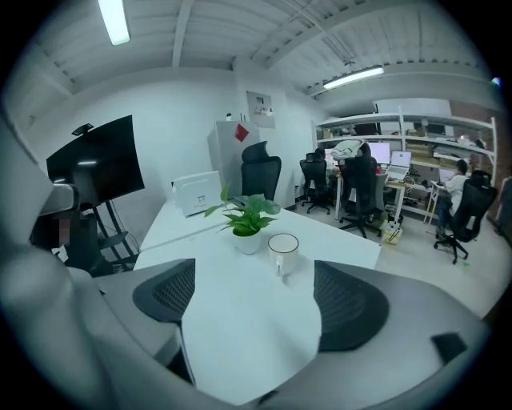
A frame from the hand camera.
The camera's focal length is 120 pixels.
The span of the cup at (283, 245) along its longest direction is 108 millimetres.
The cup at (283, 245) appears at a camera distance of 314 millimetres.
